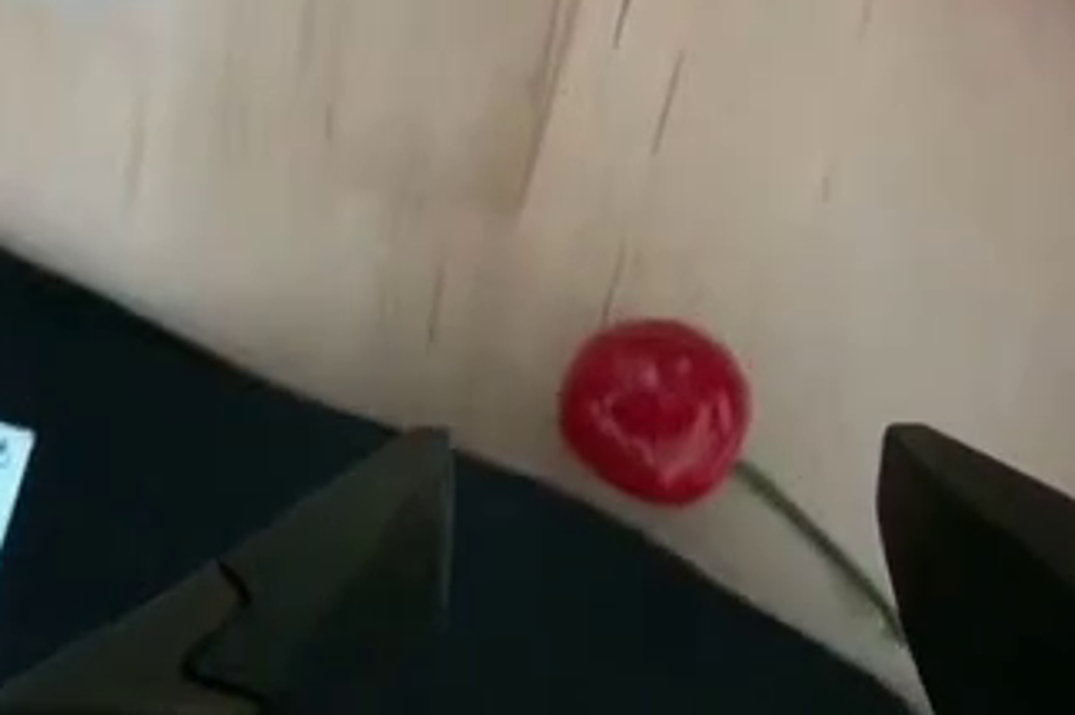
Operator: open gripper how much for the small red cherry? In cm, please. Reply in plain English.
Robot: For the small red cherry, the width is 2.4 cm.
